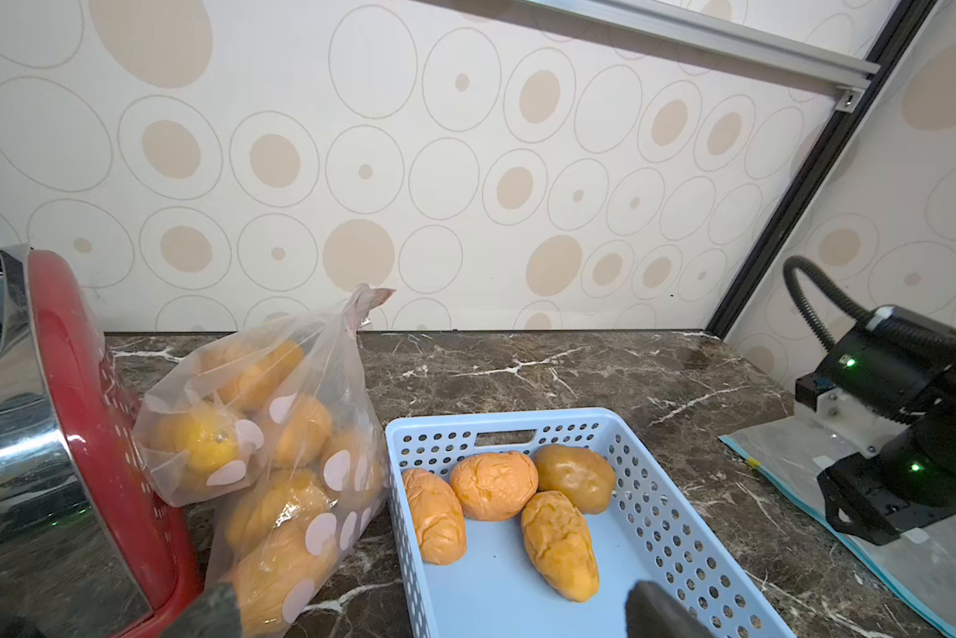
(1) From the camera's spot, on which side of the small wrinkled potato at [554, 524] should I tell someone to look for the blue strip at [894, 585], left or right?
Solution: right
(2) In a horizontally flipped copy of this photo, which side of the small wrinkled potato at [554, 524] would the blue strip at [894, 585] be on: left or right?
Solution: left
